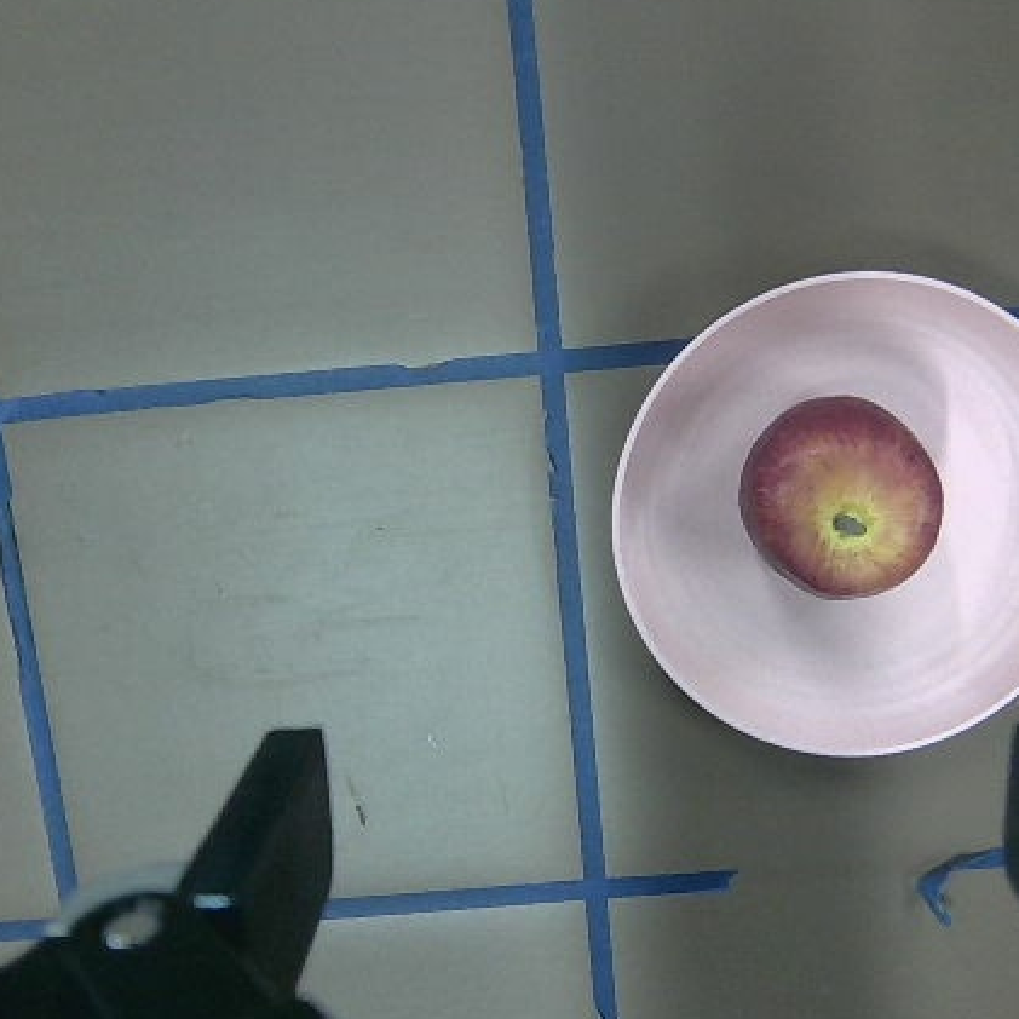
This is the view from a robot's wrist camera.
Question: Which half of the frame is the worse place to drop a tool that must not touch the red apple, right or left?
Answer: right

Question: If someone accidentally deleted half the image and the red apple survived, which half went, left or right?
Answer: left

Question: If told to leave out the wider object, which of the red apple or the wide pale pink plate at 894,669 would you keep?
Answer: the red apple

